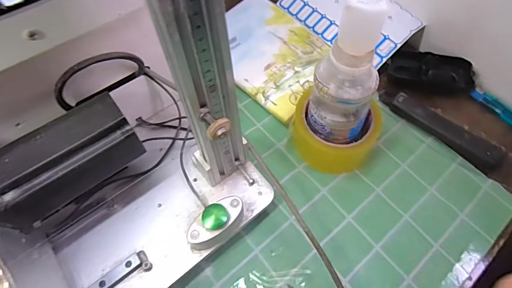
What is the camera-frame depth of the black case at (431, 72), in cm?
47.1
